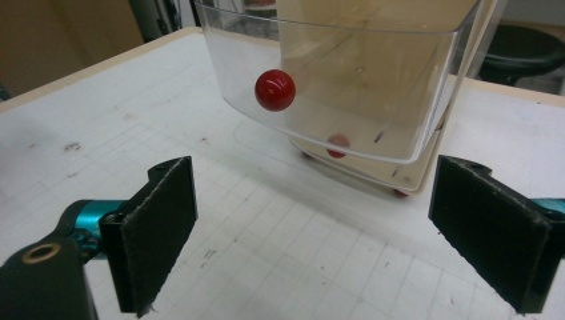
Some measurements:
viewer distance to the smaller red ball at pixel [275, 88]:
119mm.
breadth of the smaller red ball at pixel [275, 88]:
16mm.
